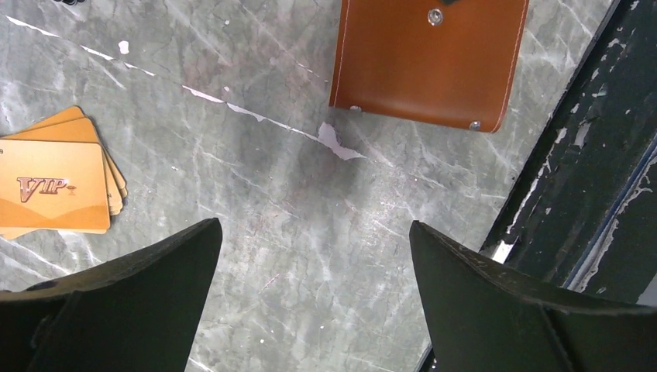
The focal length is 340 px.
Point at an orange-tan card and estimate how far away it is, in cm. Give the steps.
Position in the image: (53, 189)
Edges: (55, 142), (55, 228)
Apparent size = 228 − 142 = 86 px
Real size ≈ 5.4 cm
Depth = focal length × real size ÷ apparent size = 340 × 5.4 ÷ 86 = 21.3 cm
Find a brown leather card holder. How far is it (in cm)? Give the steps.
Position in the image: (428, 53)
Edges: (337, 45), (515, 66)
Apparent size = √((515 − 337)² + (66 − 45)²) = 179 px
Real size ≈ 10.4 cm
Depth = focal length × real size ÷ apparent size = 340 × 10.4 ÷ 179 = 19.8 cm
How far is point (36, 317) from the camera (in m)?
0.056
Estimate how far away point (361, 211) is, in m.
0.220
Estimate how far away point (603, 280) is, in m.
0.236
